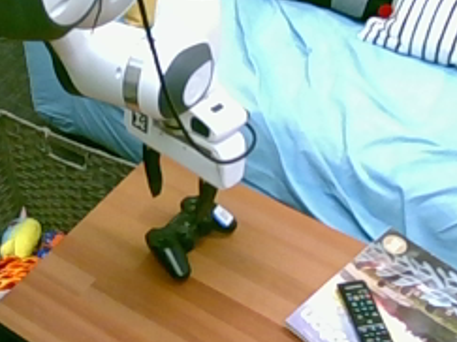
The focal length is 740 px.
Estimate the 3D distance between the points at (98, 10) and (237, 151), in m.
0.373
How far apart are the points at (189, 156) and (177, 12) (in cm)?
22.0
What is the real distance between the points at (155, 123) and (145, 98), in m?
0.193
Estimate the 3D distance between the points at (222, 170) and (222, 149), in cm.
3.1
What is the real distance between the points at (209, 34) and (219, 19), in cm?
2.5
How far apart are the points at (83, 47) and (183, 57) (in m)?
0.117
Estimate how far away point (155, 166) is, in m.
1.084
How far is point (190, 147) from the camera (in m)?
0.990
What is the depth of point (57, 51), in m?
0.825
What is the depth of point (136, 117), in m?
1.051
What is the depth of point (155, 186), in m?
1.108
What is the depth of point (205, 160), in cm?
97.9
